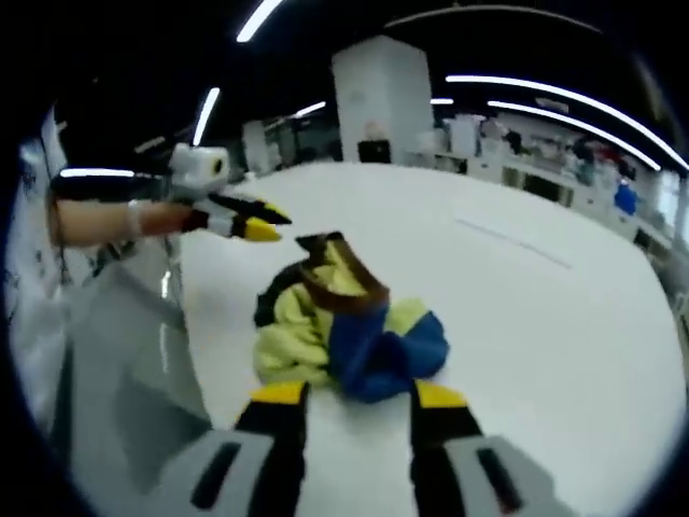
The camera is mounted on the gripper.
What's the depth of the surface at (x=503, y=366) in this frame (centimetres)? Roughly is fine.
18
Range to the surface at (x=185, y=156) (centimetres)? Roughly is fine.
21
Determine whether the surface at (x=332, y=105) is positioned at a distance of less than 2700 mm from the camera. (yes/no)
No
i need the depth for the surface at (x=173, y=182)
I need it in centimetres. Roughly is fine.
21
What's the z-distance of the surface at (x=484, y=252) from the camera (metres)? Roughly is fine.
0.36
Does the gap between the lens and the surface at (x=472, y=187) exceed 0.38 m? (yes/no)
Yes
